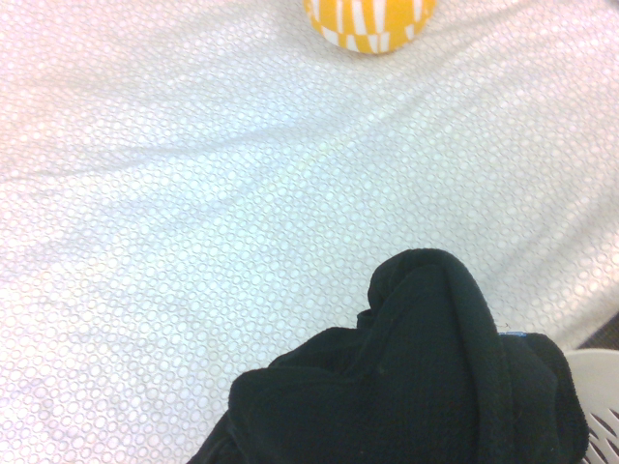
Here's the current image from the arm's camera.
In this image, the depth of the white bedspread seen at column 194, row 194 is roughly 93.1 centimeters.
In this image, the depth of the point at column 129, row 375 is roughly 82.3 centimeters.
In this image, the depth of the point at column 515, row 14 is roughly 101.3 centimeters.
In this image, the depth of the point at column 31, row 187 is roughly 94.2 centimeters.
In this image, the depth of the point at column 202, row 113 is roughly 99.3 centimeters.
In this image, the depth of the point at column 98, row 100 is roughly 100.3 centimeters.
